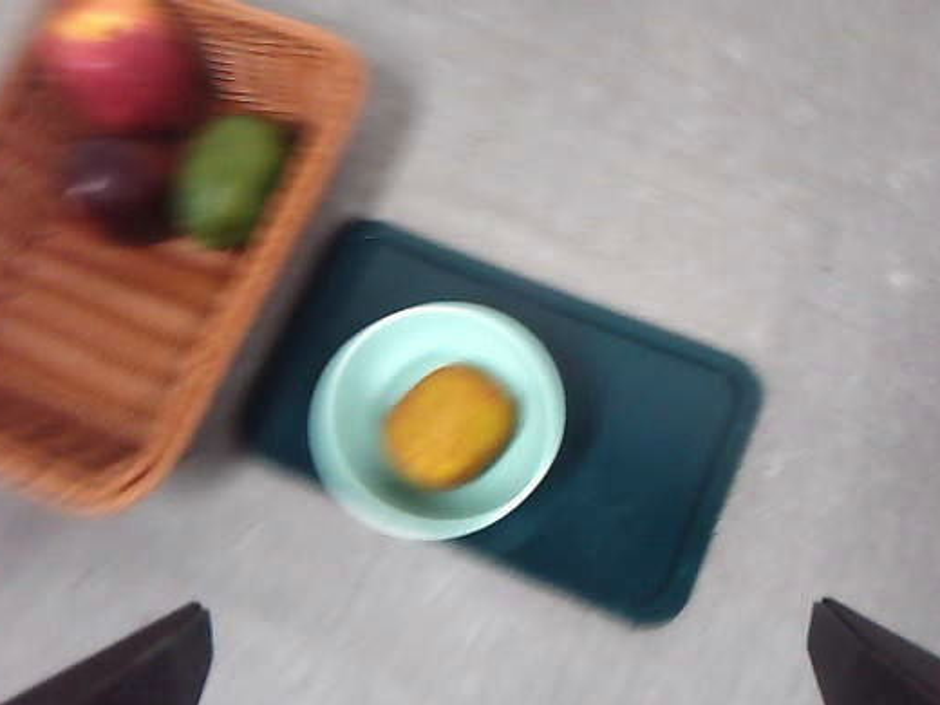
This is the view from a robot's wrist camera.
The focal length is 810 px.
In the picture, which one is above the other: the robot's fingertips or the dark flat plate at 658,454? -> the dark flat plate at 658,454
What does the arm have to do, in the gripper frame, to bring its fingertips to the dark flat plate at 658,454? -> right by 0.082 metres, then down by 0.104 metres, then forward by 0.312 metres
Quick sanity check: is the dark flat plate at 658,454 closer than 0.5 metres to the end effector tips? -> yes
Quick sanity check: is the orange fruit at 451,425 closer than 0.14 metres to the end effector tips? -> no
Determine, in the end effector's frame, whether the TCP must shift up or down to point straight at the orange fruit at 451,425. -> down
